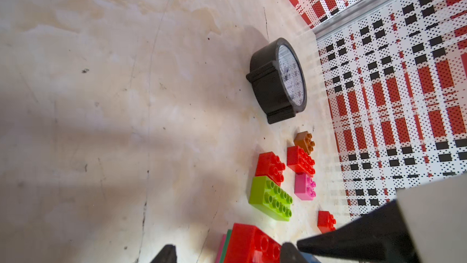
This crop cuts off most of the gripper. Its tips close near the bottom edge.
The three-part move needed to put the fingertips on the black clock is 6.2 cm to the right, 5.8 cm up and 19.1 cm forward.
